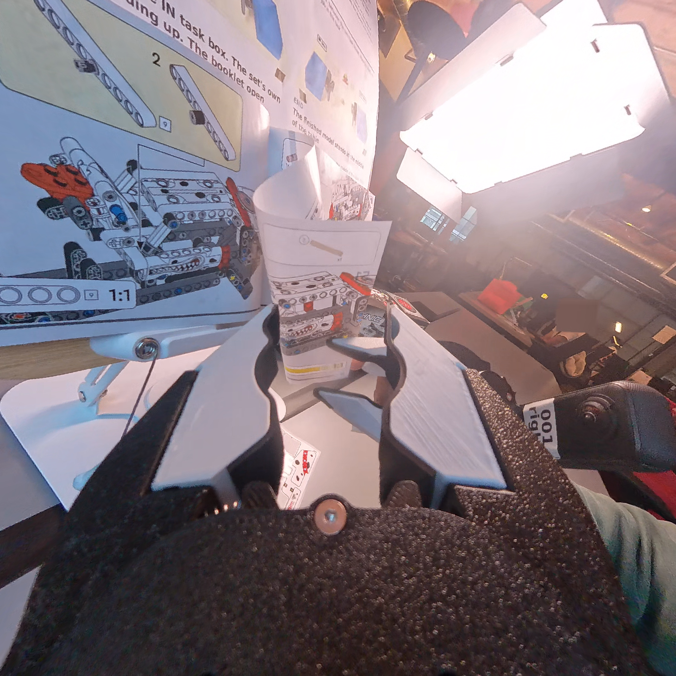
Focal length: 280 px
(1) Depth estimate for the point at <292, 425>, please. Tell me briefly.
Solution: It's roughly 0.37 m from the lens.
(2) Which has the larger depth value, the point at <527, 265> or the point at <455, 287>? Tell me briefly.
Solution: It's the point at <527, 265>.
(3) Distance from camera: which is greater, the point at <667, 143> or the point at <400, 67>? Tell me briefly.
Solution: The point at <400, 67>, it's more distant.
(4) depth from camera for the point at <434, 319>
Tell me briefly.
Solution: About 1.11 m from the camera.
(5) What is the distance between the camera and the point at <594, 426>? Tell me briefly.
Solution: I'd estimate 0.16 m.
